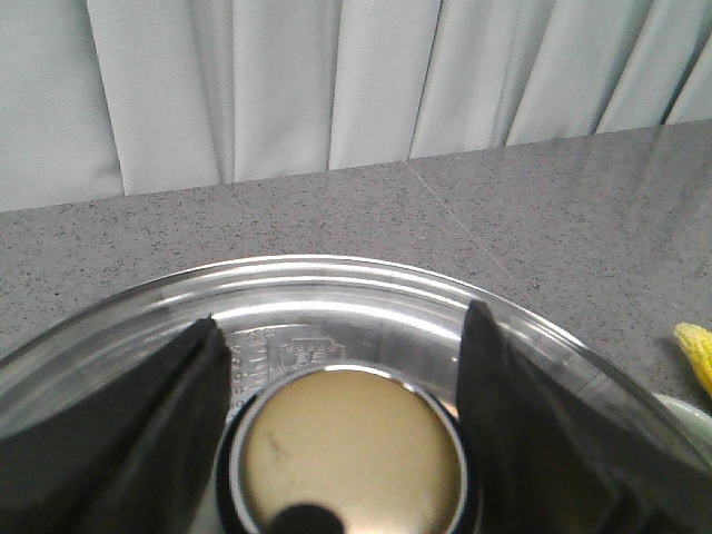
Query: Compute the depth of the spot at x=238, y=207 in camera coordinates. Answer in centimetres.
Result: 47.8
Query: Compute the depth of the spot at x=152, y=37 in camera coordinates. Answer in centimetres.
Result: 39.7
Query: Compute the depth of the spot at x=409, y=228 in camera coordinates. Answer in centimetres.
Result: 48.0
